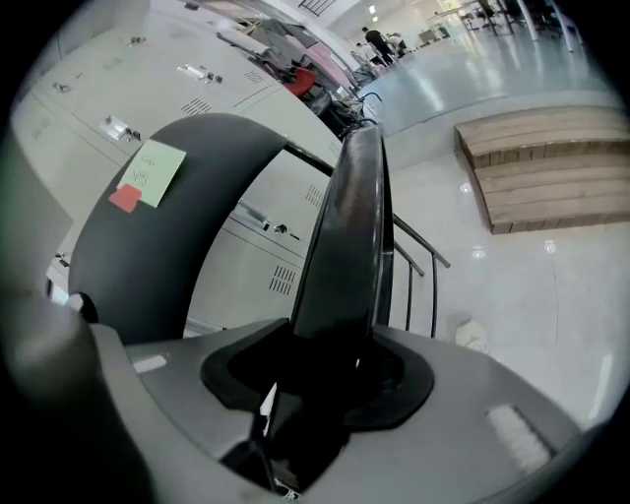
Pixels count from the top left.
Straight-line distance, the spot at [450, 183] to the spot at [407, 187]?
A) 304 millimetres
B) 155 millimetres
A
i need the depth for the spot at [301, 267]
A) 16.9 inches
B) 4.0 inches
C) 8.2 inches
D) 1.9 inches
A
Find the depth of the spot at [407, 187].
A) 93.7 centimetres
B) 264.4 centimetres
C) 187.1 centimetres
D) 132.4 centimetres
A
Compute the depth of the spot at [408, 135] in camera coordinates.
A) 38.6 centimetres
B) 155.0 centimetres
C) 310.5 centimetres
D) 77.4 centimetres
D
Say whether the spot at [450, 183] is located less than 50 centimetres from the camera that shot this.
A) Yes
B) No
B
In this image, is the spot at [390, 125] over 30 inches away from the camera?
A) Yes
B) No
A
